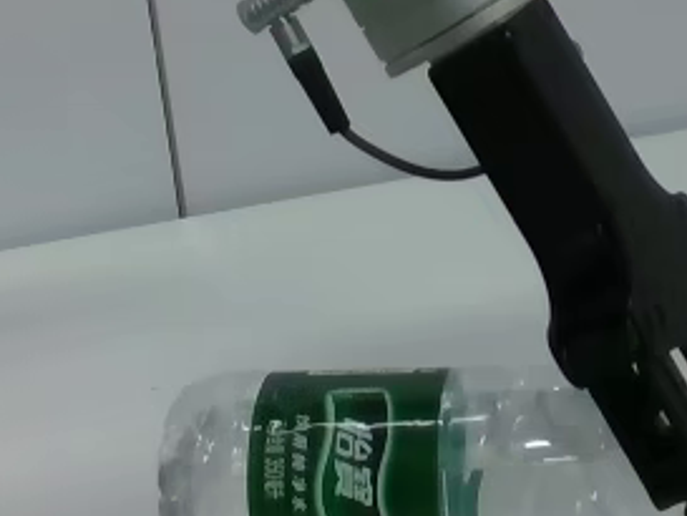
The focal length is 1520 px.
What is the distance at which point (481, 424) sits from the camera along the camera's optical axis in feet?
1.37

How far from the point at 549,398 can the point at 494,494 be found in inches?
1.52

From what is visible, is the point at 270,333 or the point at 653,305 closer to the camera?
the point at 653,305

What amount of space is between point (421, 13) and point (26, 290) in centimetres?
44.4

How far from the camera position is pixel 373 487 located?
41.1 cm

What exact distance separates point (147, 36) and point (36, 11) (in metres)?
0.06

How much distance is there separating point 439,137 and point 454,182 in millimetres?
38

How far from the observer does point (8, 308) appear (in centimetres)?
74.2

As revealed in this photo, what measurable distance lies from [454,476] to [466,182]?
491 mm

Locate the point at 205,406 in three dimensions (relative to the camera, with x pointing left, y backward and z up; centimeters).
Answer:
(4.0, -44.4, -4.3)

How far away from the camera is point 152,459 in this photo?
1.801ft

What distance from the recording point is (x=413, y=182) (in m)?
0.90

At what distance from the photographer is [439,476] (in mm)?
408

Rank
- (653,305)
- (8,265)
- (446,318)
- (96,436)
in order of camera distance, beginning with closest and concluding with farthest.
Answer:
(653,305), (96,436), (446,318), (8,265)

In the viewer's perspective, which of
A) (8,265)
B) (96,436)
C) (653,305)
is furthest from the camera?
(8,265)

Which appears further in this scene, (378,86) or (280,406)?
(378,86)

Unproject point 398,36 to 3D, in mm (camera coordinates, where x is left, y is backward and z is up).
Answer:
(-14, -374, 55)

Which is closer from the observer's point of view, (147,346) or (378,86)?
(147,346)

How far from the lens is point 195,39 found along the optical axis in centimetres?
85.5

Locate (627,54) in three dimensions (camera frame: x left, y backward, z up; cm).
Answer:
(-17.7, -93.6, 12.7)

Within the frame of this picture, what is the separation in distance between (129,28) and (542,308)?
31.1cm

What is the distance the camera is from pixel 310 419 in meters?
0.42

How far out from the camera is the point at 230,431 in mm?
430
